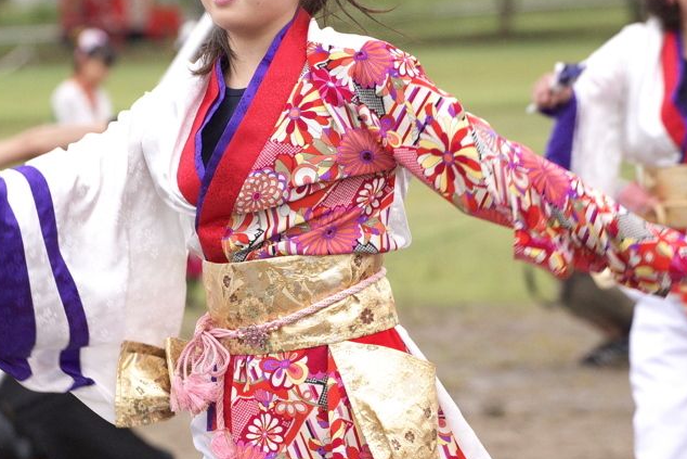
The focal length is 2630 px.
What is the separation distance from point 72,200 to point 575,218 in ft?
3.31

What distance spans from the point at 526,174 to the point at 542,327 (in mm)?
10341

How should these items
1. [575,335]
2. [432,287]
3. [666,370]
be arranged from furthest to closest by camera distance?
1. [432,287]
2. [575,335]
3. [666,370]

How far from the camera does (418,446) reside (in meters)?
4.70

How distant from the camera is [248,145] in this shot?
4763 millimetres

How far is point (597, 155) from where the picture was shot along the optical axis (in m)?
7.52

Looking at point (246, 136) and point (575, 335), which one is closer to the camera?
point (246, 136)

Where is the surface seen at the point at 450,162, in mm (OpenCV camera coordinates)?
(191, -120, 4706)

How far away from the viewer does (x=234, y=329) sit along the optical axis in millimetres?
4950

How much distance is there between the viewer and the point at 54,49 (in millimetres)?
62025

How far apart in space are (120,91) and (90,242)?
41273 millimetres

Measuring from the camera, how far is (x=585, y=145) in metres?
7.51

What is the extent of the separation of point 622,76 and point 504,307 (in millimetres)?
8818

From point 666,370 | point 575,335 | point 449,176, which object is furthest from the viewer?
point 575,335

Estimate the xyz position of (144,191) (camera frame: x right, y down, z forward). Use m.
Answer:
(-0.40, -0.08, 5.25)

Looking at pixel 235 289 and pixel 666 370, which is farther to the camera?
pixel 666 370

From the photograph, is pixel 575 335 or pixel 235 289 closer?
pixel 235 289

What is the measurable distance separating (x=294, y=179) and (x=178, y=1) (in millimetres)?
55922

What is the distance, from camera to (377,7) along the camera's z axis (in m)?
5.52

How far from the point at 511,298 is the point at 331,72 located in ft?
39.3

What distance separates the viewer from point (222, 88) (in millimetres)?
5041

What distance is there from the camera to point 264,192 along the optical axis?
187 inches

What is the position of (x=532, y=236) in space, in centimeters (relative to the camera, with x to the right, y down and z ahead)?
(35, 1, 481)
